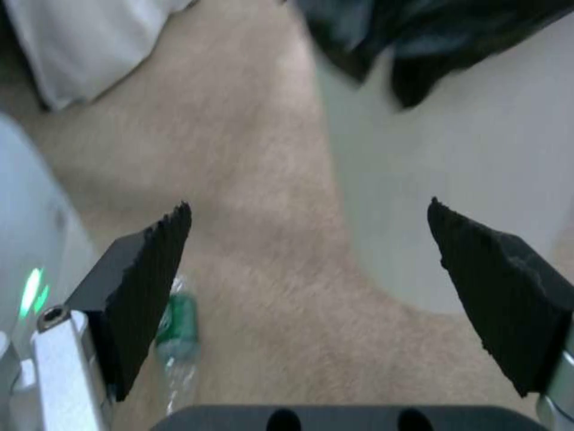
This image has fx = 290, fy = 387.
<question>Please tell me the depth of the point at column 58, row 220 as seen from the camera. In m, please. Round it.</question>
<answer>Roughly 0.33 m</answer>
<question>Compute the depth of the point at column 200, row 261 in camera coordinates. In m, please. Round it.</question>
<answer>Roughly 0.54 m</answer>
<question>Could you work out the distance between the point at column 163, row 140 and the point at column 58, row 220? In m, please. Round it.</question>
<answer>Roughly 0.43 m</answer>
<question>What is the depth value of the point at column 163, row 140? In m, please. Round it.</question>
<answer>Roughly 0.72 m</answer>
